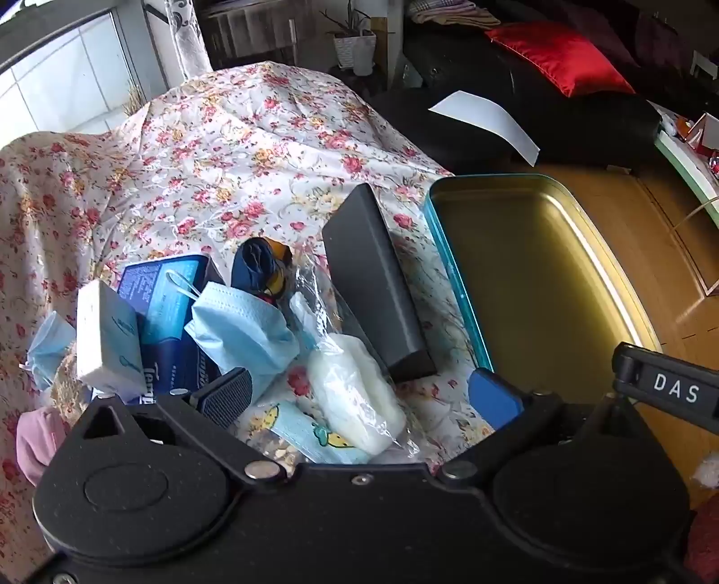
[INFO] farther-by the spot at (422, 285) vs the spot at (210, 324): 11.4 cm.
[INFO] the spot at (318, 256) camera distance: 31.4 cm.
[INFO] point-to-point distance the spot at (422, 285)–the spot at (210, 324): 18.8 cm.
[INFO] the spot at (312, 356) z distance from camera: 21.9 cm.
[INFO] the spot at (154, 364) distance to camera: 19.7 cm.
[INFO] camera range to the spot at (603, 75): 67.5 cm.
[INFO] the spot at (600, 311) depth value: 29.4 cm.
